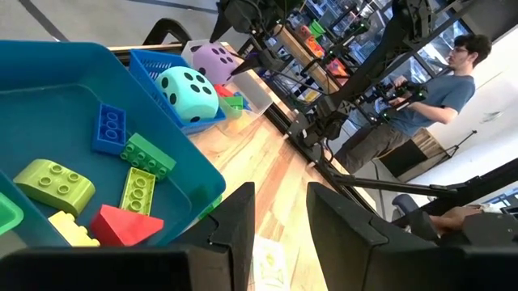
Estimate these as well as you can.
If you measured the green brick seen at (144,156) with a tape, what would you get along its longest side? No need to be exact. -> approximately 6 cm
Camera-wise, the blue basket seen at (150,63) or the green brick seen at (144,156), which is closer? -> the green brick
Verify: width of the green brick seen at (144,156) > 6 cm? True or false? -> false
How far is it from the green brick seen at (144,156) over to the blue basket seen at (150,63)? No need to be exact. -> approximately 19 cm
